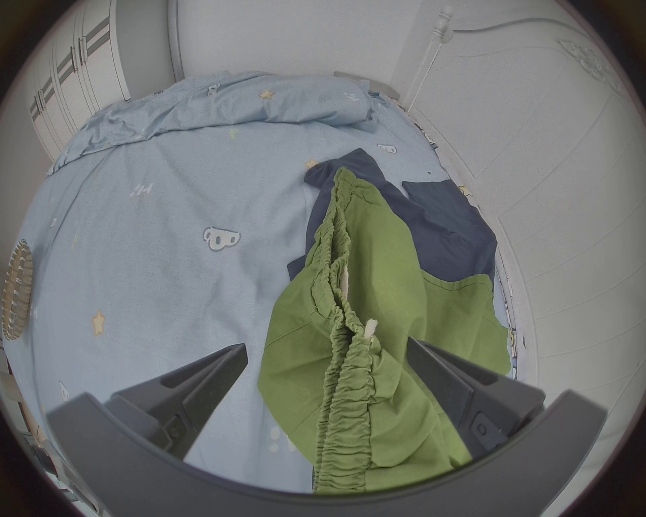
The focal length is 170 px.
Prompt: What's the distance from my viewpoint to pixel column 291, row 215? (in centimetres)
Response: 24

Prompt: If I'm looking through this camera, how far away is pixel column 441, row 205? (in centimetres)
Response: 32

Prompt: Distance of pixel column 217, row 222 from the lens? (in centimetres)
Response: 22

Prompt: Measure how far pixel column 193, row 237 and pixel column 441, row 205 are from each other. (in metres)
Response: 0.45

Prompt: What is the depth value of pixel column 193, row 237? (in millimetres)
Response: 204

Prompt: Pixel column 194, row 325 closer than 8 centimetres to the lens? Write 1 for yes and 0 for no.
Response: 0

